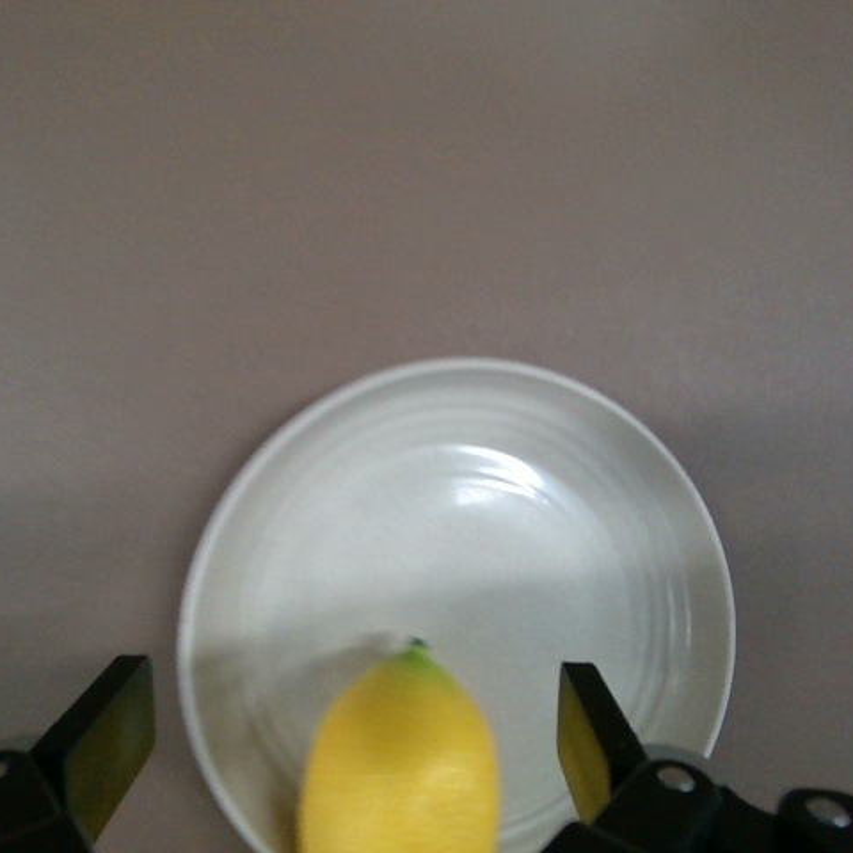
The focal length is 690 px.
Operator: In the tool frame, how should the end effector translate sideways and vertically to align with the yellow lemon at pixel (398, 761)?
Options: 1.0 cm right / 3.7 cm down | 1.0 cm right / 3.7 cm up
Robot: 1.0 cm right / 3.7 cm down
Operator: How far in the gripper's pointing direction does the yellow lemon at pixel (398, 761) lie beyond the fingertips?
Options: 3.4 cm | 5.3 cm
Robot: 3.4 cm
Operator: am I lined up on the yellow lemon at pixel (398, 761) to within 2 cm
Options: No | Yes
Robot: No
